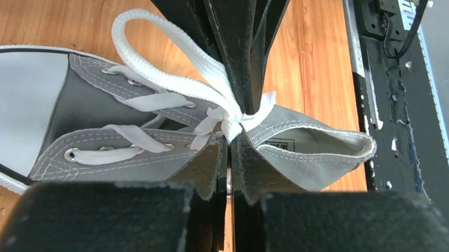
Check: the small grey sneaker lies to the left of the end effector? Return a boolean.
True
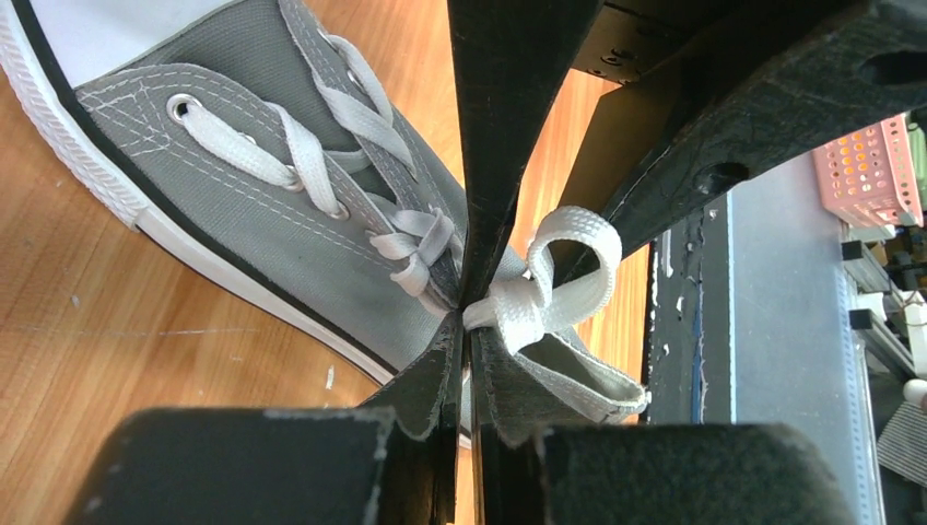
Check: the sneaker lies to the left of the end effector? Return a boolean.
True
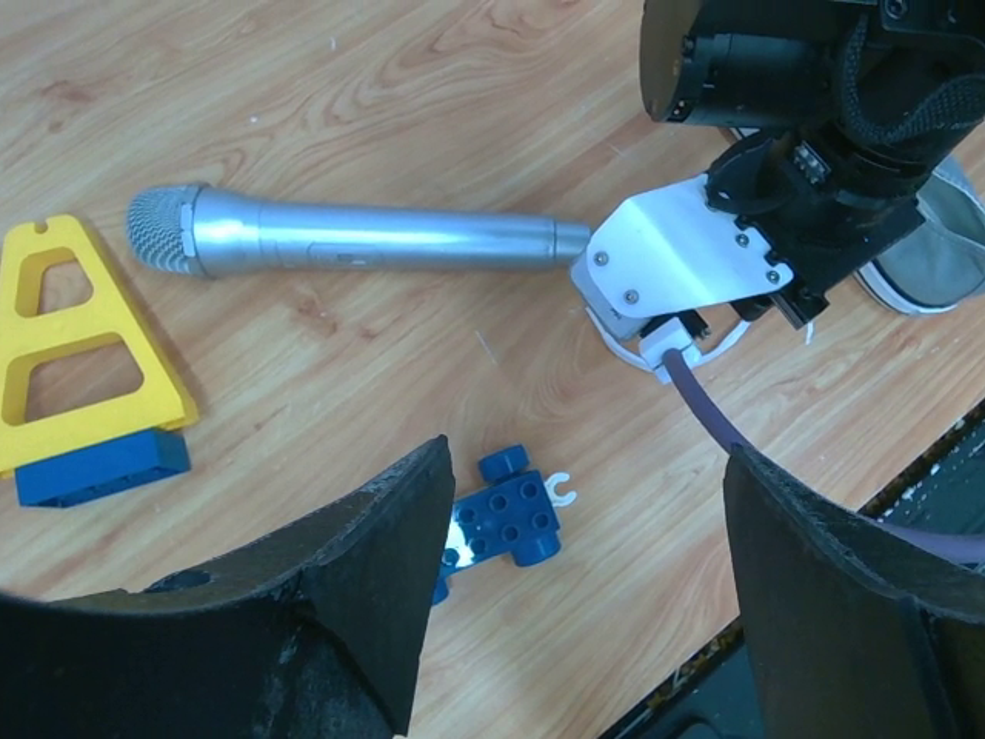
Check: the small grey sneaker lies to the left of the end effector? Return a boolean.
False
